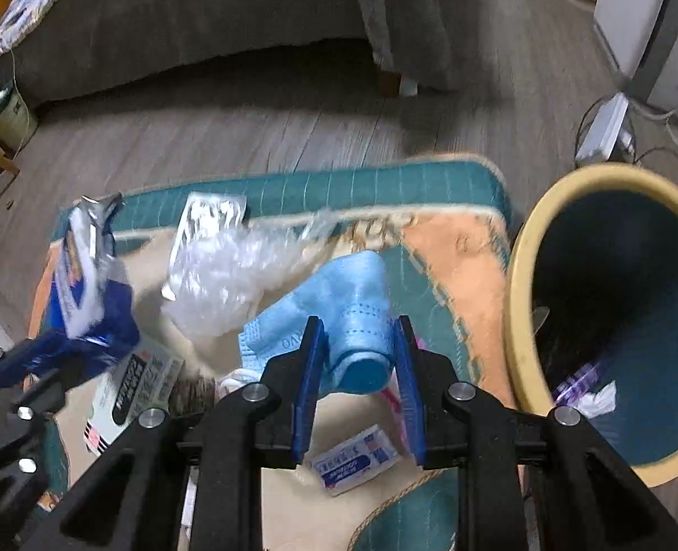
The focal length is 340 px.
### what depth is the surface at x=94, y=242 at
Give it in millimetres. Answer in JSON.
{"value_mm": 166}

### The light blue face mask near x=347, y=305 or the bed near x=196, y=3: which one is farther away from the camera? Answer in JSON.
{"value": "bed"}

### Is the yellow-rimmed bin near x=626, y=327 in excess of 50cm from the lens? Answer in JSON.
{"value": false}

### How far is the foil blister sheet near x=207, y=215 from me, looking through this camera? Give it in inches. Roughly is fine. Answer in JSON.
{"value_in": 11}

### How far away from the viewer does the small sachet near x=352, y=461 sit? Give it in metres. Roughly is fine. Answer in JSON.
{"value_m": 0.20}

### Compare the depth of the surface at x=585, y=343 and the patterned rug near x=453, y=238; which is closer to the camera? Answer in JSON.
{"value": "patterned rug near x=453, y=238"}

